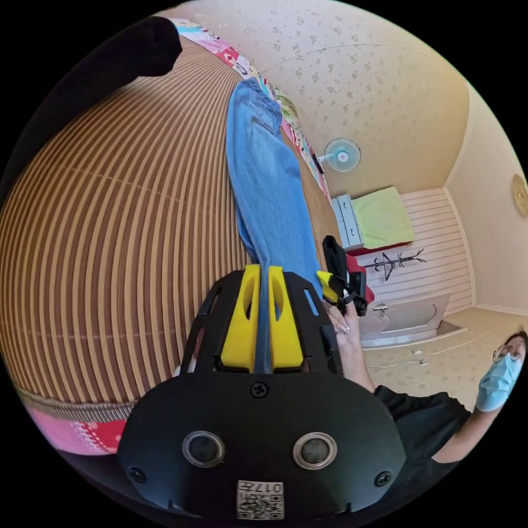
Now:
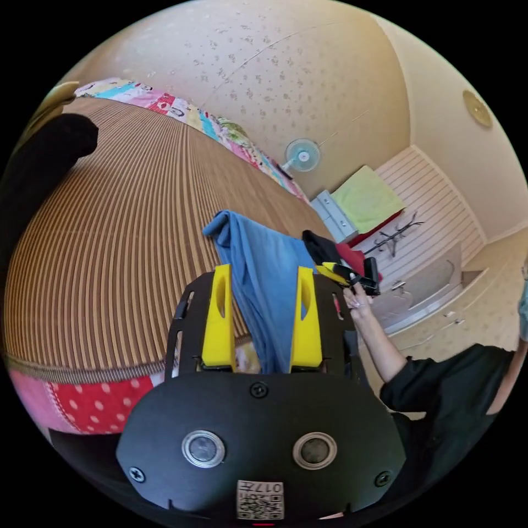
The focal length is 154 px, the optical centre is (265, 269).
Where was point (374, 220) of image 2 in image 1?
[382, 240]
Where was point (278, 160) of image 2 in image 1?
[316, 150]
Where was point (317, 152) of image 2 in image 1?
[357, 158]
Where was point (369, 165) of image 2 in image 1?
[397, 188]
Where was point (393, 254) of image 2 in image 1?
[386, 278]
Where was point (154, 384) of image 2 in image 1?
hidden
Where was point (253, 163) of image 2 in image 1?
[297, 146]
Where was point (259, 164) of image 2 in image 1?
[301, 150]
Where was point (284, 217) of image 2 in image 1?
[314, 215]
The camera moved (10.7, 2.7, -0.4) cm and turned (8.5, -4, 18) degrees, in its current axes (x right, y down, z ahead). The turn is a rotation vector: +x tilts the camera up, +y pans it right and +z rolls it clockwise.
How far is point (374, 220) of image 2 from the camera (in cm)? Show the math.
Match in image 1: (382, 240)
Lens distortion: too large to triangulate
Depth ≈ 195.1 cm
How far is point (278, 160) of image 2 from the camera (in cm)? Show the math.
Match in image 1: (316, 150)
Lens distortion: too large to triangulate
Depth ≈ 159.8 cm
